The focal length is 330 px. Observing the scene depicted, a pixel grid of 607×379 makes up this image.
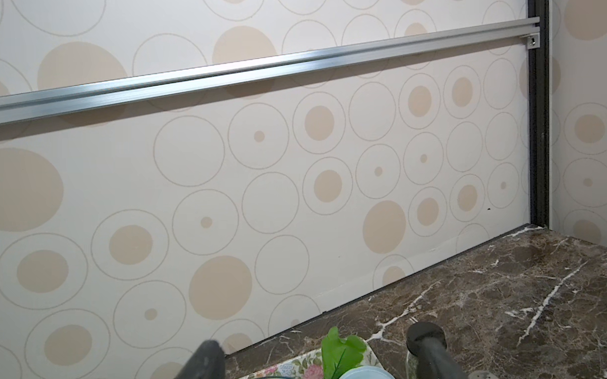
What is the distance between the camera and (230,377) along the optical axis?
53.0cm

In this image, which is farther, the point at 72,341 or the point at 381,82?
the point at 381,82

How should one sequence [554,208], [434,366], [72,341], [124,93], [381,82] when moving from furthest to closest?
[554,208], [381,82], [72,341], [124,93], [434,366]

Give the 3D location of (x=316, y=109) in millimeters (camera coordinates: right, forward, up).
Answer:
(25, 588, 135)

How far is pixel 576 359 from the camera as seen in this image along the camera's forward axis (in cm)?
43.1

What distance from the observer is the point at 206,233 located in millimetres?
564

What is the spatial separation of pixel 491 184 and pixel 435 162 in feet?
0.584

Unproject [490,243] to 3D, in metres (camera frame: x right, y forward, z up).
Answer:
(0.420, 0.735, -0.112)

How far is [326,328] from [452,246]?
36.4 centimetres

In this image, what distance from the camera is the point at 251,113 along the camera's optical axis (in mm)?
549

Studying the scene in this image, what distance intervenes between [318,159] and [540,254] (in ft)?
1.597

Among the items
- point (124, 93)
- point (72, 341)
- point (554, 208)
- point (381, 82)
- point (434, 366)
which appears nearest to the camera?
point (434, 366)

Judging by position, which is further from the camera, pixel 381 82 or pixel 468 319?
pixel 381 82

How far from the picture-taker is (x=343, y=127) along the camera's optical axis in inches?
24.17

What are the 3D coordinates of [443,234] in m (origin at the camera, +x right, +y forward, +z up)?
(0.317, 0.744, -0.093)

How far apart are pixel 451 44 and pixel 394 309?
0.481 m

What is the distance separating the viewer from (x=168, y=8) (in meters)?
0.474

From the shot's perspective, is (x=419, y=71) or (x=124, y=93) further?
(x=419, y=71)

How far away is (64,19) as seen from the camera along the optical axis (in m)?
0.438

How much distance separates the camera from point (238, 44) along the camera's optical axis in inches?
20.36

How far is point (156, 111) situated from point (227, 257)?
0.249m

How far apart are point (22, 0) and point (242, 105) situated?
295 mm

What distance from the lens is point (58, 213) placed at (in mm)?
485
